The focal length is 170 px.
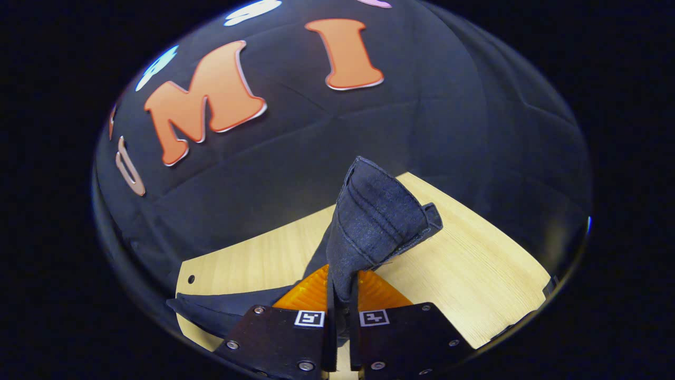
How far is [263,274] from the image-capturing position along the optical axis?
12.92 inches

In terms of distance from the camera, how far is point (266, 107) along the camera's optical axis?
10.71 inches

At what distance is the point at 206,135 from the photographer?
262 mm

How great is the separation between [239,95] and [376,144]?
0.338 m

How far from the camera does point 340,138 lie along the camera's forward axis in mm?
358

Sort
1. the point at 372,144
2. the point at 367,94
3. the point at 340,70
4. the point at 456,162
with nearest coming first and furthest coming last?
the point at 340,70, the point at 367,94, the point at 372,144, the point at 456,162

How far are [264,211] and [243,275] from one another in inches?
8.03

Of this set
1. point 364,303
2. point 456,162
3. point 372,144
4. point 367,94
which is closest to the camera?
point 364,303

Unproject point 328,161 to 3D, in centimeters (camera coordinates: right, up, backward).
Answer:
(-2.5, 8.6, -38.4)

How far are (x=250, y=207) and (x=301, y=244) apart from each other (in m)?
0.173

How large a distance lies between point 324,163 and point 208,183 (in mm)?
296

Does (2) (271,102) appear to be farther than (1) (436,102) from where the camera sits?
No

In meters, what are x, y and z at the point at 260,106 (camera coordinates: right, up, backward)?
(-0.154, 0.195, -0.268)

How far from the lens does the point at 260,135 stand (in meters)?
0.305

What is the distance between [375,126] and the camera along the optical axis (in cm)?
36.3

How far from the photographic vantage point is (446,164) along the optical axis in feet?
1.549

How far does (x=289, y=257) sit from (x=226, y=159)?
29.2 centimetres

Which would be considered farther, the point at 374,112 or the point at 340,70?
the point at 374,112

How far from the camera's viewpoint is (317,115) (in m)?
0.314

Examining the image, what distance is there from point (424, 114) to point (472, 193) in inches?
19.11

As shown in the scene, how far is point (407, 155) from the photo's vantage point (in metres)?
0.431

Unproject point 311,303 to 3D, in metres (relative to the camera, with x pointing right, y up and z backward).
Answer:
(-0.016, -0.072, -0.079)

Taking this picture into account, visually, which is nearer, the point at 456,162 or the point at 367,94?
the point at 367,94
